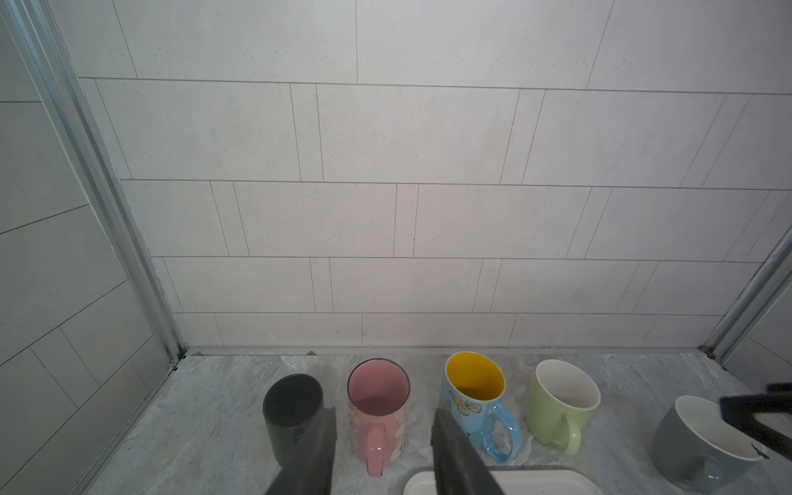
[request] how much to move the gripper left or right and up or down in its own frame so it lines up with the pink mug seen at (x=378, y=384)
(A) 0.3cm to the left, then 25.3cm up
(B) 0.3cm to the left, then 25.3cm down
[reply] B
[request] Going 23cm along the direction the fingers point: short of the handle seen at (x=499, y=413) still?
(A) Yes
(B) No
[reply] B
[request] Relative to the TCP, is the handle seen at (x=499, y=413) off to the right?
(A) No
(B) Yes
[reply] B
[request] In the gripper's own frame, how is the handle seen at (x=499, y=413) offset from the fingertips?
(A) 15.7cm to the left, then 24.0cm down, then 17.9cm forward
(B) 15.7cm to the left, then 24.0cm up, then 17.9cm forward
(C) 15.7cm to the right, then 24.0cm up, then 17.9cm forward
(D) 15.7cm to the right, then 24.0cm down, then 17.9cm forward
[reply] D
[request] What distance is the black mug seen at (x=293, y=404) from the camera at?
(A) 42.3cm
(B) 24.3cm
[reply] A
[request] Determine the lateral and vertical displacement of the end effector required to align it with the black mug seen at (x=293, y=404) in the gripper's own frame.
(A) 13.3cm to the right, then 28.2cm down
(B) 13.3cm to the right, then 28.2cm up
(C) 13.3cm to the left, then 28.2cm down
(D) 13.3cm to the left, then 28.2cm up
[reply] C
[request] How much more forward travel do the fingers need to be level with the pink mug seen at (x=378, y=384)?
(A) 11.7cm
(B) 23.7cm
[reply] B
